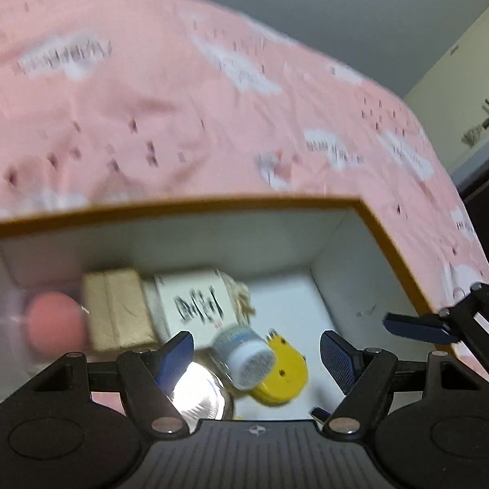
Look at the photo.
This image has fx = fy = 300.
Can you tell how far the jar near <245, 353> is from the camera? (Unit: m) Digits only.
0.203
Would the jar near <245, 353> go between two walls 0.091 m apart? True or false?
True
